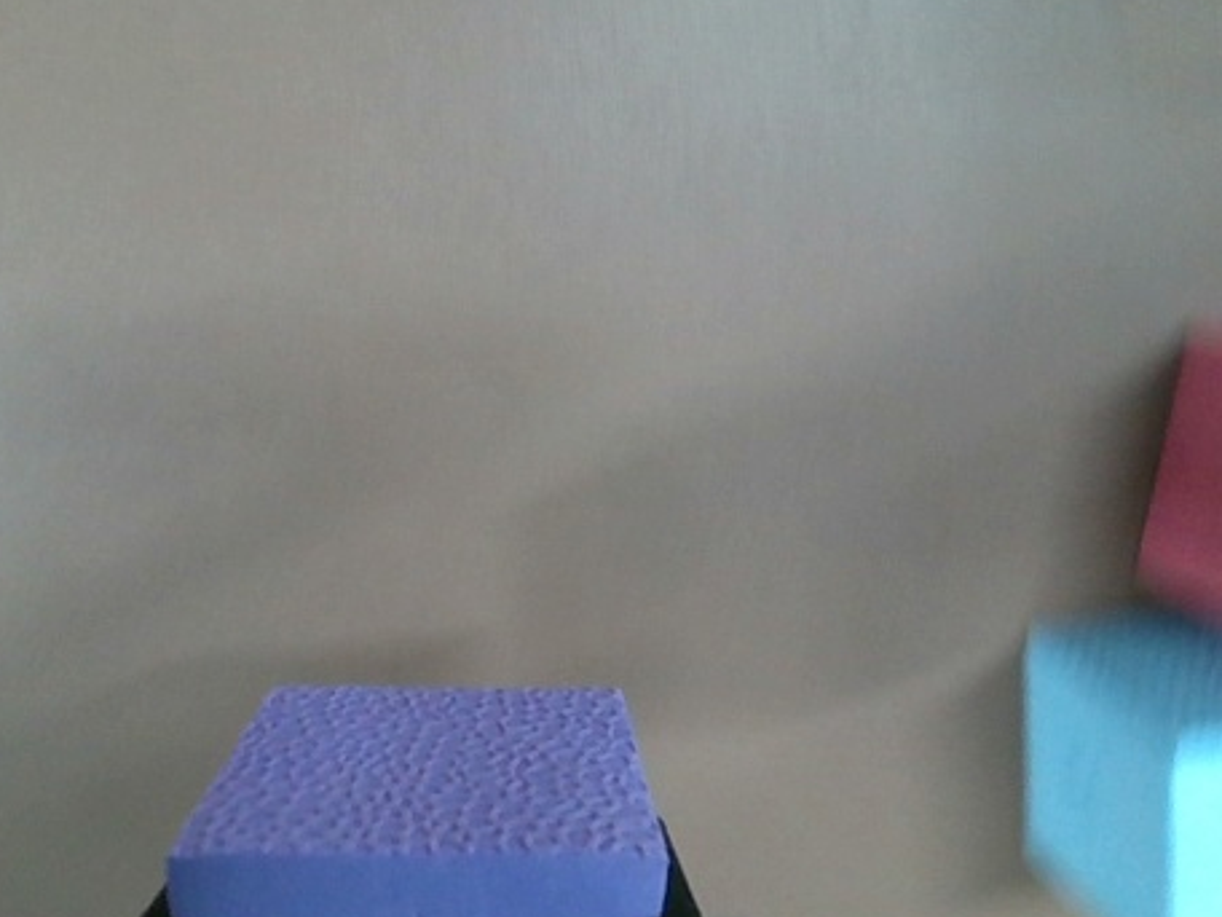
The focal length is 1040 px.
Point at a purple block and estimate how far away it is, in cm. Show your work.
Pixel: (416, 872)
Opposite edges: (175, 906), (657, 906)
Apparent size = 657 - 175 = 482 px
Real size ≈ 5.8 cm
Depth = focal length × real size / apparent size = 1040 × 5.8 / 482 = 12.5 cm
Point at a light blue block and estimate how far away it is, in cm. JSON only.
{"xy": [1188, 757], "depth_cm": 20.5}
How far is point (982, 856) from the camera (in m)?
0.270
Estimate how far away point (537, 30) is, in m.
0.219
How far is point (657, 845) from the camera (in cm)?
12.6
